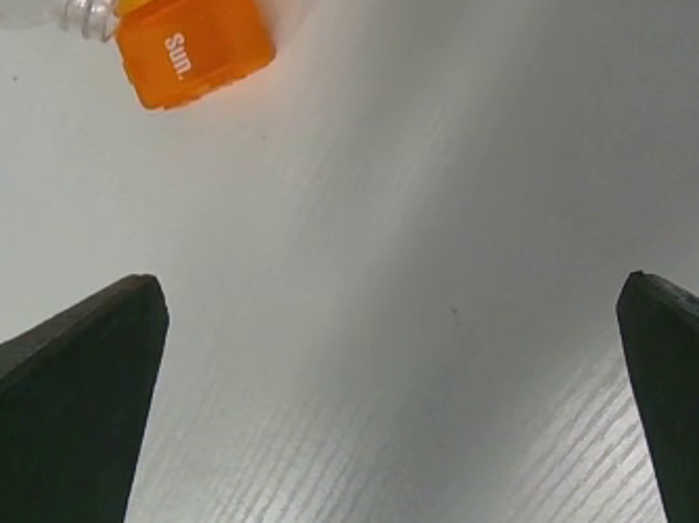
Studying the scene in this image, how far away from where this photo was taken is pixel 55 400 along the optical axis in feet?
0.351

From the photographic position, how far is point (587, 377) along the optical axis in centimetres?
23.6

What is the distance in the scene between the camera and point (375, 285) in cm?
25.8

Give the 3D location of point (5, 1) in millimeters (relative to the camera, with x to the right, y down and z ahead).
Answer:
(-93, -71, 221)

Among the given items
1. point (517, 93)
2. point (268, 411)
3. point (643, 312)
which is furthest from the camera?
point (268, 411)

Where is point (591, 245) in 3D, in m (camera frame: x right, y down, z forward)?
(0.068, -0.004, 0.227)

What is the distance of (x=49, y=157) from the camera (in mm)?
303

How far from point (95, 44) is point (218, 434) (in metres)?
0.143

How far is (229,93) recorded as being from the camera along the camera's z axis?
0.265 meters

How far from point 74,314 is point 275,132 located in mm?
147

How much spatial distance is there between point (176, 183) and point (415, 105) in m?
0.091

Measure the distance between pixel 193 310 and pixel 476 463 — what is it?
0.358 feet

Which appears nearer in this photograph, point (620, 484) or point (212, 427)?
point (620, 484)

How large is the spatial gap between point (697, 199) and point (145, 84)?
163 mm

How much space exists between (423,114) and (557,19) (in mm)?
47

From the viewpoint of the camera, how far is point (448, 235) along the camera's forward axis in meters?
0.244

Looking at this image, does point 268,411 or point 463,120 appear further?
point 268,411

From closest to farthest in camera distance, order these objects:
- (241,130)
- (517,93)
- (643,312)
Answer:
(643,312), (517,93), (241,130)

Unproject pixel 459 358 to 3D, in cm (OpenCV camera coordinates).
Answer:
(3.4, 3.0, 25.2)

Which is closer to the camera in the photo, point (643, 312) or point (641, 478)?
point (643, 312)

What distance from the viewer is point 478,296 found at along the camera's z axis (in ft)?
0.802

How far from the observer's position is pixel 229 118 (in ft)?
0.875

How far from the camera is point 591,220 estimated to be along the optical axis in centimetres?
22.5
